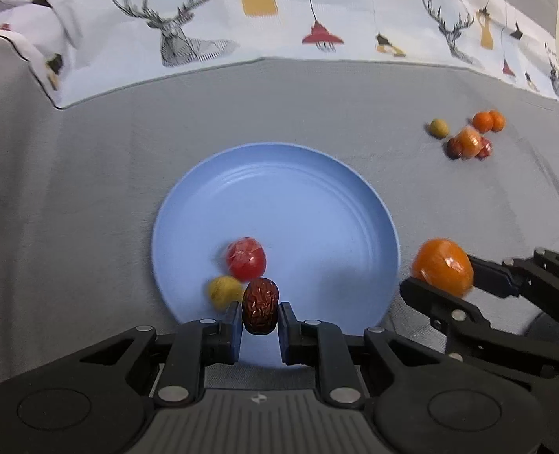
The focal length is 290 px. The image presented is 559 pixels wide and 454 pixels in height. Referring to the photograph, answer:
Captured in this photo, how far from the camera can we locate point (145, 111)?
31.8 centimetres

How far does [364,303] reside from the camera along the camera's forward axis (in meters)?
0.217

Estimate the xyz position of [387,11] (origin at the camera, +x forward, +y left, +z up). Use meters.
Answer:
(0.449, -0.230, 0.444)

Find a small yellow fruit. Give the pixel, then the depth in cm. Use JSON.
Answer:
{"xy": [223, 290], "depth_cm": 19.9}

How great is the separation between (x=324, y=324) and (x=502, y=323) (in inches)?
10.09

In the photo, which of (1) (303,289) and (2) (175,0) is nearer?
(1) (303,289)

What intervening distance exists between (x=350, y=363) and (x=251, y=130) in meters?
0.282

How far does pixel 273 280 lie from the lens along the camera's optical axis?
225 mm

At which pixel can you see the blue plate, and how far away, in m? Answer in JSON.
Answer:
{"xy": [309, 196], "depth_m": 0.264}

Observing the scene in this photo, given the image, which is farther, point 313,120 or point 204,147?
point 313,120

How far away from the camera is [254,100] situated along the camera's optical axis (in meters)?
0.339

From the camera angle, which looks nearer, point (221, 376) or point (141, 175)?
point (221, 376)

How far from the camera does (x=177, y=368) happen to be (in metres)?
0.068

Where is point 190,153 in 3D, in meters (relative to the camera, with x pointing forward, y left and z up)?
(0.287, 0.092, 0.077)

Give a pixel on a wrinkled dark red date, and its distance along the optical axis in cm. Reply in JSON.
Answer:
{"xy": [261, 305], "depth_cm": 14.2}

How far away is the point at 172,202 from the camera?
0.759ft

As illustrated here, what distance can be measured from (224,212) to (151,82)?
256mm

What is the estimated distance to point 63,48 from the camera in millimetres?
301

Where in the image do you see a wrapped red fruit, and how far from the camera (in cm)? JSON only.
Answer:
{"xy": [246, 260], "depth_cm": 20.9}

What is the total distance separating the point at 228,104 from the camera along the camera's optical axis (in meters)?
0.332

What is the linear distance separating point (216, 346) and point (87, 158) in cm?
29.2
